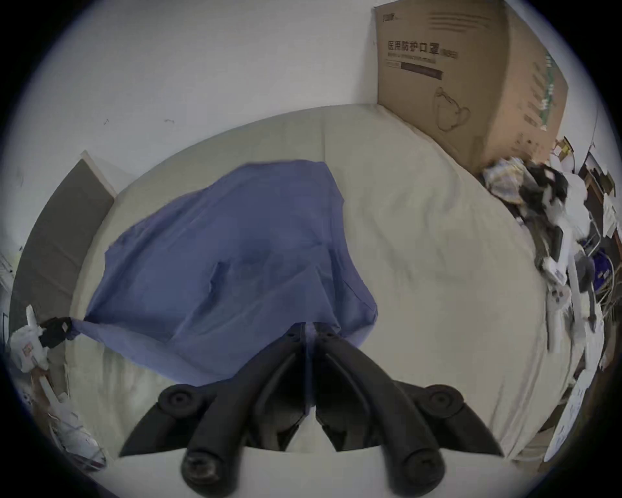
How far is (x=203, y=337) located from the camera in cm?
19.5

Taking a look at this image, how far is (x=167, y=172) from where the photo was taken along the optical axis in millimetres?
520

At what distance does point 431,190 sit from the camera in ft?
0.93

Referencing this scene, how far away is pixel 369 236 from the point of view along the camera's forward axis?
0.811 feet

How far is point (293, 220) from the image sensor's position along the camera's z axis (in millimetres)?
270

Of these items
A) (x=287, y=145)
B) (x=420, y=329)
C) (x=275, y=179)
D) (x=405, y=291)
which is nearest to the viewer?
(x=420, y=329)

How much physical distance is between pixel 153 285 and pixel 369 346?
346mm

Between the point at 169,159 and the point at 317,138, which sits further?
the point at 169,159

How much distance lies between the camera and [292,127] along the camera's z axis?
0.50 m

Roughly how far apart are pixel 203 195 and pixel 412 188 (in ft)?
1.39

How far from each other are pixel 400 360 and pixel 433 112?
24.03 inches

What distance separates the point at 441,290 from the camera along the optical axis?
19.3cm

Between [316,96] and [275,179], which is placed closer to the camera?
[275,179]

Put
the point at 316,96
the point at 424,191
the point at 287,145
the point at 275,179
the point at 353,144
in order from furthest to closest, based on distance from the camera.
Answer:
the point at 316,96 → the point at 287,145 → the point at 353,144 → the point at 275,179 → the point at 424,191

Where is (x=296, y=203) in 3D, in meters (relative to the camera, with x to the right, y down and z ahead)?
(-0.022, -0.073, 0.286)

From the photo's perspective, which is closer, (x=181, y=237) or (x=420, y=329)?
(x=420, y=329)

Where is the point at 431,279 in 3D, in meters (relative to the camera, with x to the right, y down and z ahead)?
(0.156, 0.039, 0.202)

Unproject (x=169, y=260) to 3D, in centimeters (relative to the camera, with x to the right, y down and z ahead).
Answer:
(-25.3, 2.0, 26.7)

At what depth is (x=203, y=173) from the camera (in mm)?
430

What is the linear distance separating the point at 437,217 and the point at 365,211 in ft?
0.41

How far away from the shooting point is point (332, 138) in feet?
1.39

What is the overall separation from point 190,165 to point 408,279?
67.8 centimetres

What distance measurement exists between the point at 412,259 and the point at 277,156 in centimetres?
36.7
